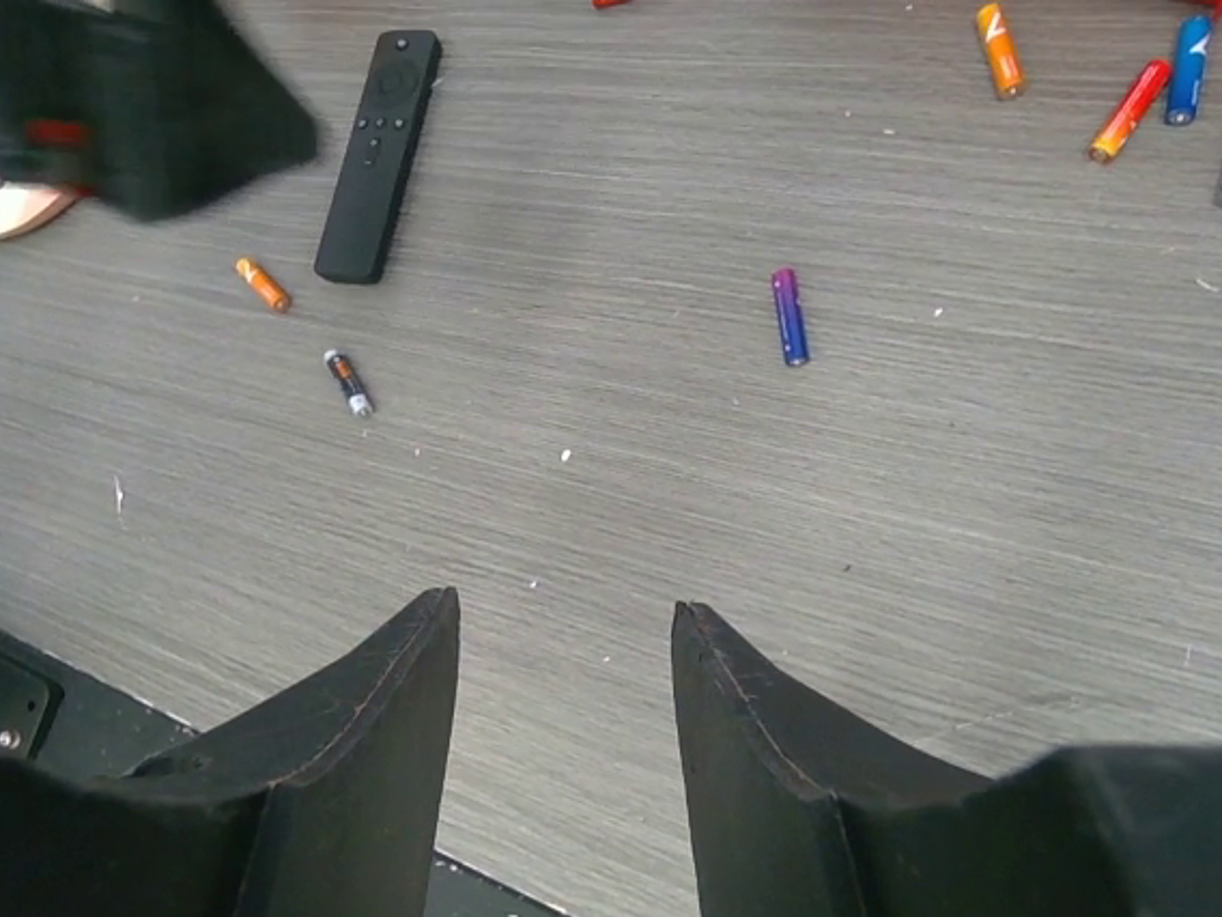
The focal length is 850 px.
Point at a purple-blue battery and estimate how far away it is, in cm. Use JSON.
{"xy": [782, 280], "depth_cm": 36.8}
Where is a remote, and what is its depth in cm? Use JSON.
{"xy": [390, 117], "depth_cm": 46.1}
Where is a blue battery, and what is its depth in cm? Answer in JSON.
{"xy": [1192, 41], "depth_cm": 32.9}
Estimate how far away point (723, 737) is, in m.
0.096
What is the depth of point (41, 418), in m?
0.523
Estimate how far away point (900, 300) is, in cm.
35.8
